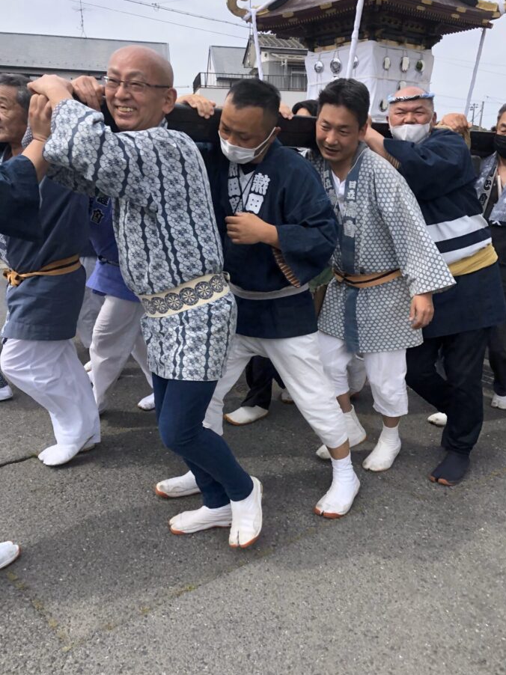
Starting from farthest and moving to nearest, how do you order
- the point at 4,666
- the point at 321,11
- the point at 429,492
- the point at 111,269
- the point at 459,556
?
the point at 321,11 > the point at 111,269 > the point at 429,492 > the point at 459,556 > the point at 4,666

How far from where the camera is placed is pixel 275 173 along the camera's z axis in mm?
2097

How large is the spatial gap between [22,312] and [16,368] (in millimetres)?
272

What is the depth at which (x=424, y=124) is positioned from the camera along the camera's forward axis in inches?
101

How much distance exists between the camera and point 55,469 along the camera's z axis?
9.04ft

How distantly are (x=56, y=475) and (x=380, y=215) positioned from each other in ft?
6.38

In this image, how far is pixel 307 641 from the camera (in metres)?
1.71

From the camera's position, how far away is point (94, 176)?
1.62m

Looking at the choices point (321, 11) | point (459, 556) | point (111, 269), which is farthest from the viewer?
point (321, 11)

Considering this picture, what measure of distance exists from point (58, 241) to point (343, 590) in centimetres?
188

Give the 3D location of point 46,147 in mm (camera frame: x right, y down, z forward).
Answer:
(-600, -555, 1625)

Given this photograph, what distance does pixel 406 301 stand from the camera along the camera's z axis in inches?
99.1

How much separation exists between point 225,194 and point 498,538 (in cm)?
176

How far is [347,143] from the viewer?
2.27 m

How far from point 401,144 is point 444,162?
0.68 ft

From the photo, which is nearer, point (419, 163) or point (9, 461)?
point (419, 163)

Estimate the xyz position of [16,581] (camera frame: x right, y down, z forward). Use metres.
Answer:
(-0.84, 0.86, 1.98)

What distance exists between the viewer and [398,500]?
8.17 ft

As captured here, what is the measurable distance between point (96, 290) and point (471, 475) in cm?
219

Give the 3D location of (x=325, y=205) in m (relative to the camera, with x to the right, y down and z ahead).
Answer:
(0.28, -0.50, 2.08)

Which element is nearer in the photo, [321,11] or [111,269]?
[111,269]

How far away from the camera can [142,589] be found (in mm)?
1938
